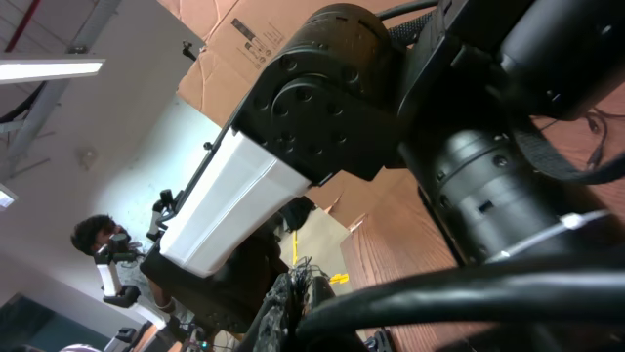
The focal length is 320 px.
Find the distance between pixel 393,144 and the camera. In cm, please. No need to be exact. 14 cm
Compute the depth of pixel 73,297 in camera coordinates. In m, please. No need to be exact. 4.13 m
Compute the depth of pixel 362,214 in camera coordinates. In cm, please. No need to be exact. 101 cm
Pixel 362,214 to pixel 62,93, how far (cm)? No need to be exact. 369 cm
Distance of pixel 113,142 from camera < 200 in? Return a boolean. true
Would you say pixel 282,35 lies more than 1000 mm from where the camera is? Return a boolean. false
